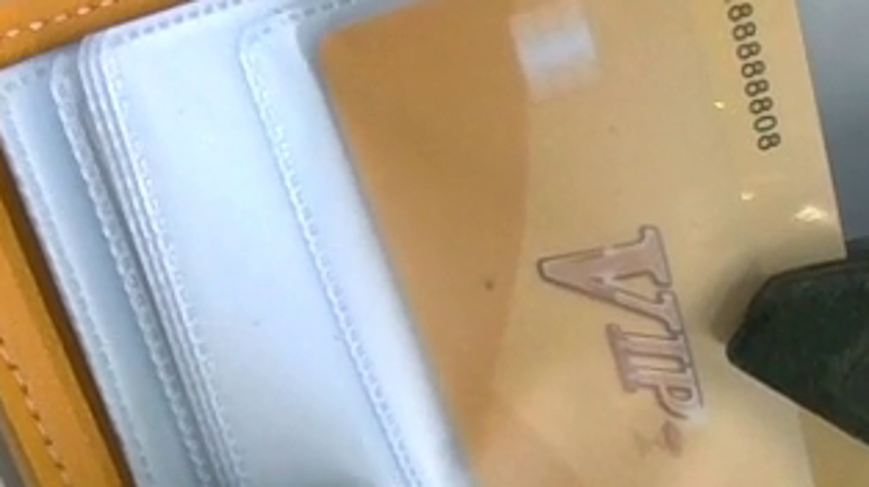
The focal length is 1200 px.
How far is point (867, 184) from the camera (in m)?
0.155
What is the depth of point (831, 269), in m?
0.145
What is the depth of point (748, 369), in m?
0.151
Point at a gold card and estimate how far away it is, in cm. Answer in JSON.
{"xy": [577, 100], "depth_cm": 13.8}
